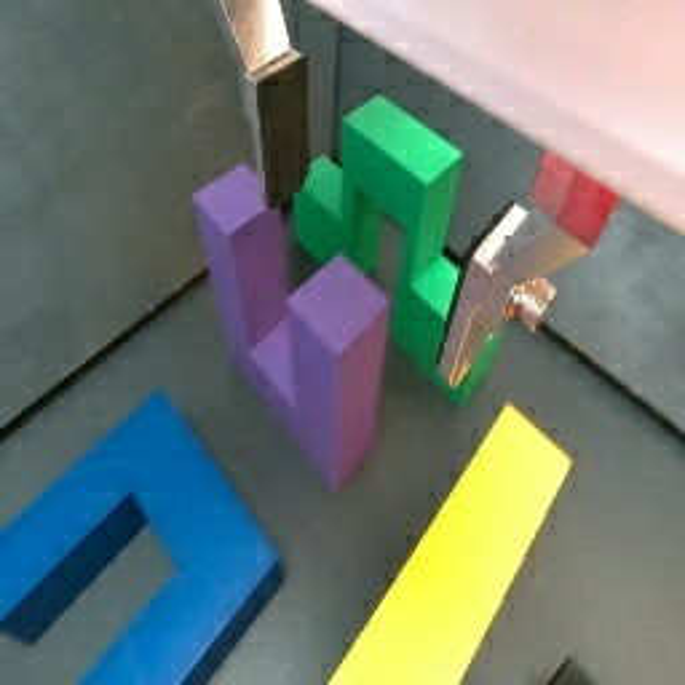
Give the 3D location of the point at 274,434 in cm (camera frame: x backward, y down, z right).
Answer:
(-25.2, 4.0, -3.6)

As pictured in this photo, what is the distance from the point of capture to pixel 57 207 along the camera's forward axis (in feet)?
0.831

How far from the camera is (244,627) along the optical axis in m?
0.198

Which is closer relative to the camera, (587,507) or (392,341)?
(587,507)

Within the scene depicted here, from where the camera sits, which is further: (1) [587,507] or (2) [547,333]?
(2) [547,333]

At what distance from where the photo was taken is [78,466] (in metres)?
0.208

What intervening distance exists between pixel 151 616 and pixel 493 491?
16.0cm

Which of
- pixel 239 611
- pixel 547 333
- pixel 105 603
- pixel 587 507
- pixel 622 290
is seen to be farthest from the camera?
pixel 547 333

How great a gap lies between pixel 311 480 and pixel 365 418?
49 mm

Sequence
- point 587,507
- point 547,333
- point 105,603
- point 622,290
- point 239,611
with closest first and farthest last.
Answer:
point 239,611
point 105,603
point 587,507
point 622,290
point 547,333

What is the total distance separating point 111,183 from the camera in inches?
10.62

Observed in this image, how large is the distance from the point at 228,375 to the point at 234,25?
182 millimetres

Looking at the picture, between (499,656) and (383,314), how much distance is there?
0.138 meters

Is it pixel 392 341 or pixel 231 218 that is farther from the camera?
pixel 392 341

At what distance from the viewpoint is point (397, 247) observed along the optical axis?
330 millimetres

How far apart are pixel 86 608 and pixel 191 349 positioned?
0.125 meters

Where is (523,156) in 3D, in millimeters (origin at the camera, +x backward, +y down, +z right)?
(-288, -98, 131)

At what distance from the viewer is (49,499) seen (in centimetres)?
20.1

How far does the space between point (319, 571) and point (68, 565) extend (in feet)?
0.392

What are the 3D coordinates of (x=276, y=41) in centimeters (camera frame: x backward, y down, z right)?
(-12.1, -6.6, -1.7)

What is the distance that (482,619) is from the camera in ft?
0.568

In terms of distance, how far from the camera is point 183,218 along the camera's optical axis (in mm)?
297

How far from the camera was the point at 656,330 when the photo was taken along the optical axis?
254 millimetres
